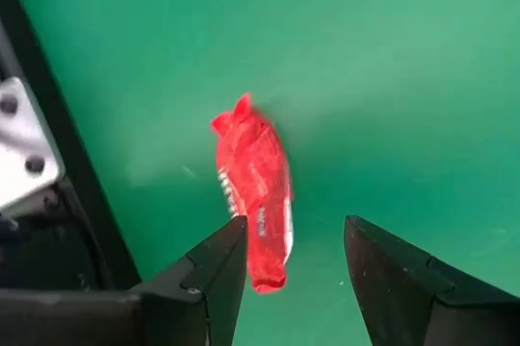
In the real world, how long is the red packet @ (250, 158)? -> 0.073 m
Can you tell whether the red packet @ (250, 158) is broader than 0.04 m? Reply YES or NO. -> NO
So how far away from us is the red packet @ (250, 158) in this picture? -> 0.128 m
